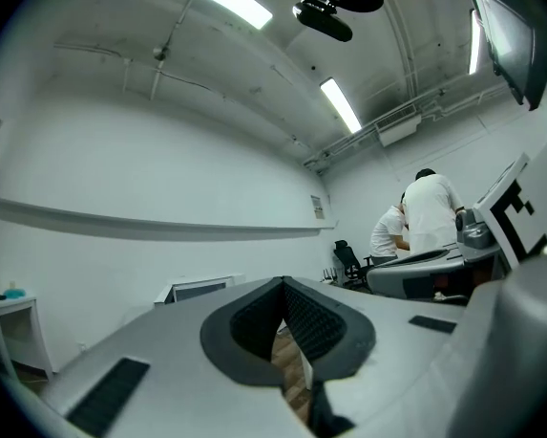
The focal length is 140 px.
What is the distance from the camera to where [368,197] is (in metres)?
2.814

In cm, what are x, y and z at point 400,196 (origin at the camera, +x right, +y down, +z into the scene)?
(257.8, -42.1, 231.7)

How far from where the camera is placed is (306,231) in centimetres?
269.0

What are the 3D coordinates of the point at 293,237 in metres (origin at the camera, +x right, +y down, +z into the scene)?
(0.334, 0.314, 2.391)

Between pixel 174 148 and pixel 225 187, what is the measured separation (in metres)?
0.722

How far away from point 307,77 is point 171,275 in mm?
2706

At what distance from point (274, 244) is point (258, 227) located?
1.431ft

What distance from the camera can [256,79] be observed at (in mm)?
1417

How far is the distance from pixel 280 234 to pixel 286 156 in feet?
5.314

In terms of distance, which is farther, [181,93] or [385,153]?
[385,153]

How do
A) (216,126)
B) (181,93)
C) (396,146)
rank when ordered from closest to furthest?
1. (181,93)
2. (216,126)
3. (396,146)

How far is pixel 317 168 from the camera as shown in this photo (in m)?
3.416

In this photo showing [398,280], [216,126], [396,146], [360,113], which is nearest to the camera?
[398,280]

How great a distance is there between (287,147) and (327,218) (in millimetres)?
1786

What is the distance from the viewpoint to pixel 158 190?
1.105 meters

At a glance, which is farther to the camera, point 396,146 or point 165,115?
point 396,146

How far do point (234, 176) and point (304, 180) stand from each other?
1.685 metres

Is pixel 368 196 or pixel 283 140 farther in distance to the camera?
pixel 368 196

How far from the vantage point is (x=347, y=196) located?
3.163 meters

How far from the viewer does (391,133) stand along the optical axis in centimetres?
195.5

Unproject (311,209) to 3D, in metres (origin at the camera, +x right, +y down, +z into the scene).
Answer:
(0.758, -0.177, 2.791)

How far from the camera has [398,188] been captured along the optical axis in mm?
2337

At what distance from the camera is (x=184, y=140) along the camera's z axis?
1.372 metres
